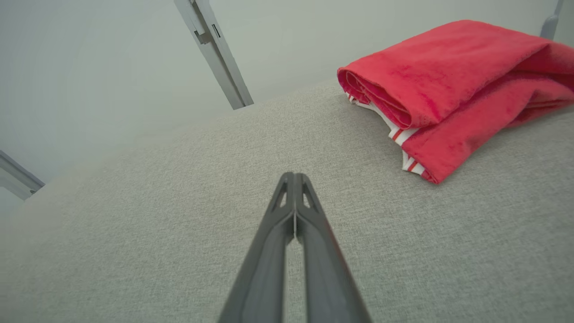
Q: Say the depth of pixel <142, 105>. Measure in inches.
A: 29.4 inches
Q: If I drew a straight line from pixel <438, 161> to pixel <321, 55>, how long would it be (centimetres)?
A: 58.8 centimetres
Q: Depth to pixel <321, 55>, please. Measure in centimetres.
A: 66.6 centimetres
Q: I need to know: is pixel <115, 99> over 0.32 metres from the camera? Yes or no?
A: yes
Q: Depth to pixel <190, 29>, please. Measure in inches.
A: 24.3 inches
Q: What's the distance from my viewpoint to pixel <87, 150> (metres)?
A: 0.851 metres
